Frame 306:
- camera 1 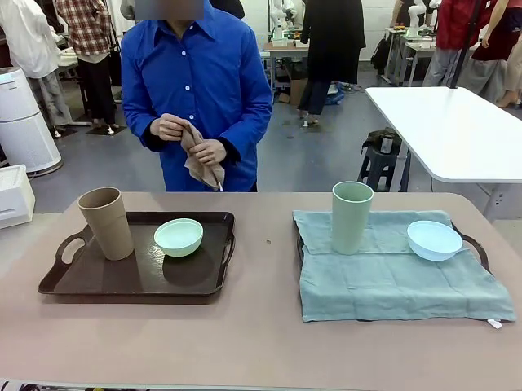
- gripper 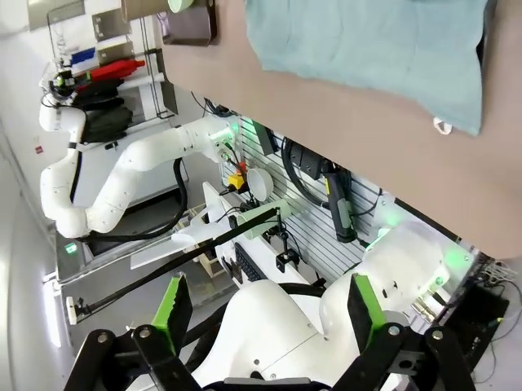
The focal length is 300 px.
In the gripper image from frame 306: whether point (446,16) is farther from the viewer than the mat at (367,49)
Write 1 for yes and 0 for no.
0
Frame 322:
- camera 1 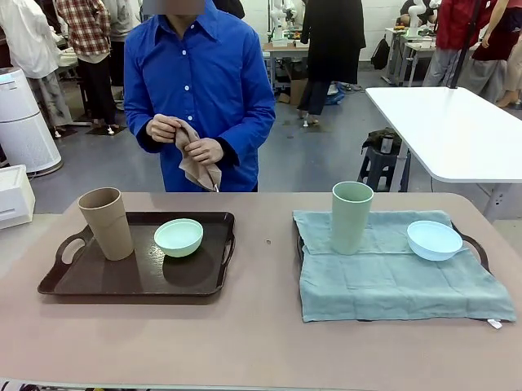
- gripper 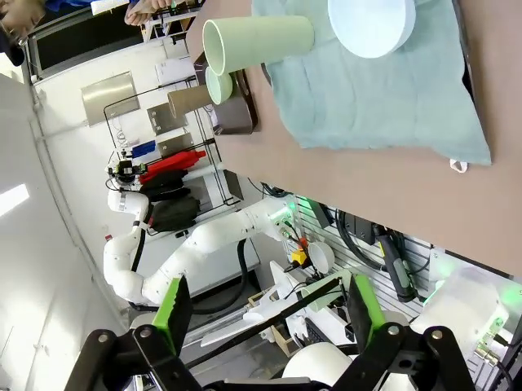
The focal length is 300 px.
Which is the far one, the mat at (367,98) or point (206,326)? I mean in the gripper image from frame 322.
point (206,326)
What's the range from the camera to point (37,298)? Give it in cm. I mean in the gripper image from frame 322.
196.9
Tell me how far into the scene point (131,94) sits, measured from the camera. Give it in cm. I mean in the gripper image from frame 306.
369.6
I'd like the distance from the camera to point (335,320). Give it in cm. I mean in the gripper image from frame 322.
99.5
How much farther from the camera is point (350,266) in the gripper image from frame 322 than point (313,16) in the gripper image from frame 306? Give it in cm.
52.8
